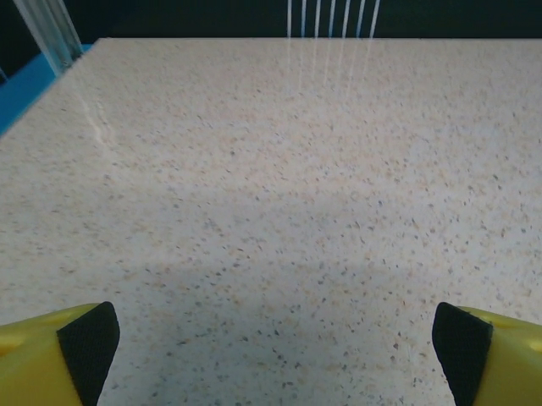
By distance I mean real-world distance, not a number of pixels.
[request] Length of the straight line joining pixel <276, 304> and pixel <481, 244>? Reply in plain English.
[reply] As the crow flies, pixel <276, 304> to pixel <481, 244> is 14.1cm.
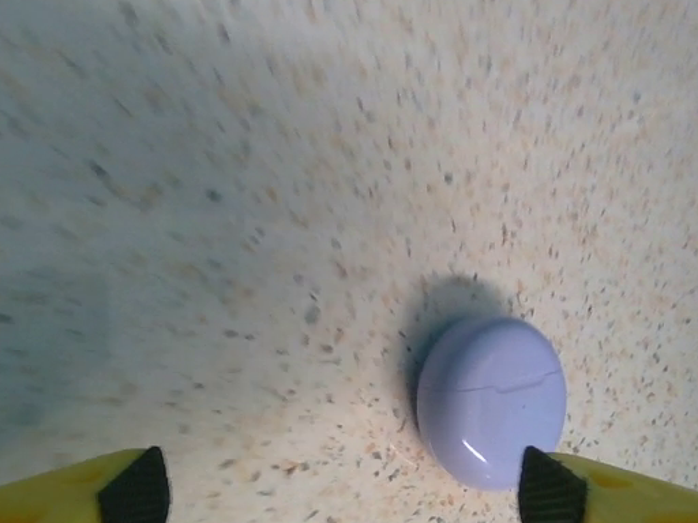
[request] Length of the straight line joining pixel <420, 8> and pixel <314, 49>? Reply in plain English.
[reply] As the crow flies, pixel <420, 8> to pixel <314, 49> is 4.3cm.
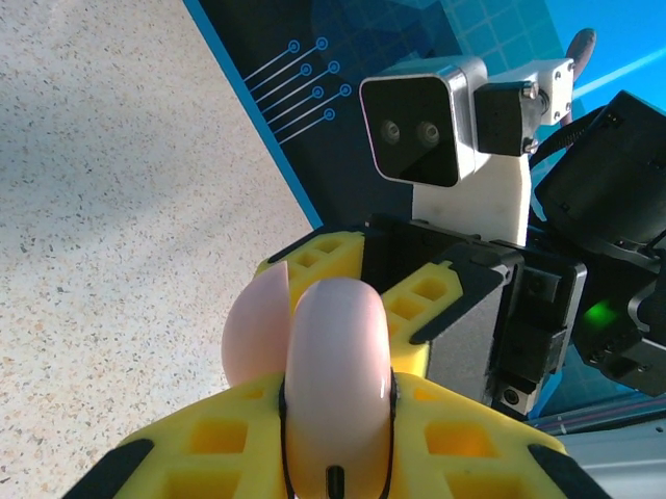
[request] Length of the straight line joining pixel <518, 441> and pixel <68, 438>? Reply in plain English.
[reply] As the crow flies, pixel <518, 441> to pixel <68, 438> is 25.0cm.
